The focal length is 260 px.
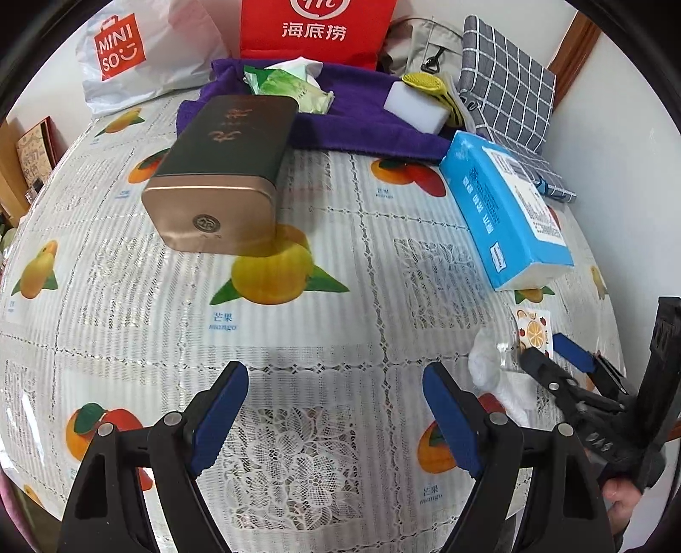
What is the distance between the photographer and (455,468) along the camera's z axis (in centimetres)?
13.6

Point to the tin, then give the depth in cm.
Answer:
(221,169), 11.7 cm

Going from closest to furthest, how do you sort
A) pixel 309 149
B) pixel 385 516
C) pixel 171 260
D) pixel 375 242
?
pixel 385 516 < pixel 171 260 < pixel 375 242 < pixel 309 149

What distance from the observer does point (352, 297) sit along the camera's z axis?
0.172 meters

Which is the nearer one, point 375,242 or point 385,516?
point 385,516

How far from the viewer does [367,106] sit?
287 millimetres

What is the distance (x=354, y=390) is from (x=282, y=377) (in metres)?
0.043

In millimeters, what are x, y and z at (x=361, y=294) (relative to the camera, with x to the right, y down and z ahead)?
(17, -1, 175)

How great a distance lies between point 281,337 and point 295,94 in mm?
233

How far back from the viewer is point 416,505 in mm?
121

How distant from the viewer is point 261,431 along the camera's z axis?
0.128m

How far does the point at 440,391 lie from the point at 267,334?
0.332ft

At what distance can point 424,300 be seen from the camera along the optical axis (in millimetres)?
182

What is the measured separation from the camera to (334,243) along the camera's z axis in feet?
0.616

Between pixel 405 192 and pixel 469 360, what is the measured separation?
0.160 meters

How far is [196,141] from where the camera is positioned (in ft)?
0.407

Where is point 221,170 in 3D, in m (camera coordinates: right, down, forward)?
(-0.061, -0.066, 0.117)

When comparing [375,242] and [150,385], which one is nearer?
[150,385]

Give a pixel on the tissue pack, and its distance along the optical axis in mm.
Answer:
(506, 204), 171 mm
